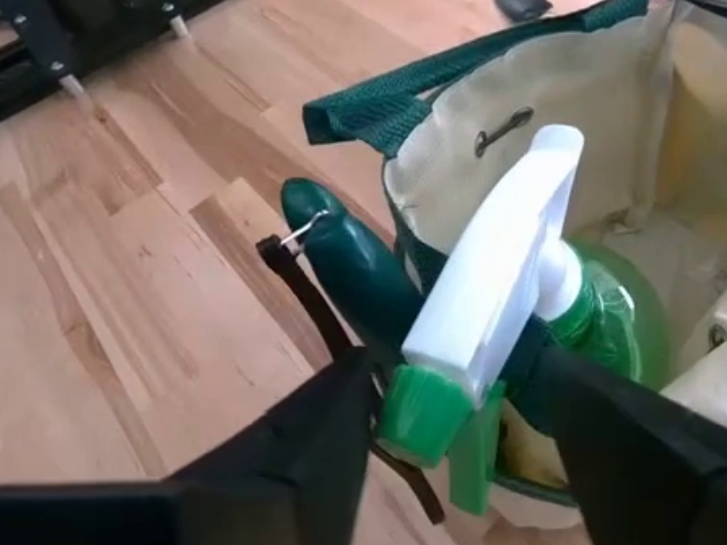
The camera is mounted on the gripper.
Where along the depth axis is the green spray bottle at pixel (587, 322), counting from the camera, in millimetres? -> 145 millimetres
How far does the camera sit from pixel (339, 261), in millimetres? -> 119 millimetres
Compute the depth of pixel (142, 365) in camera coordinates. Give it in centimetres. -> 32.0 centimetres
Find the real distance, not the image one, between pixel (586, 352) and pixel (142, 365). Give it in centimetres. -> 26.0 centimetres
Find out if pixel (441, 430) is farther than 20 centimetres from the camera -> no
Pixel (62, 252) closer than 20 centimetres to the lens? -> no
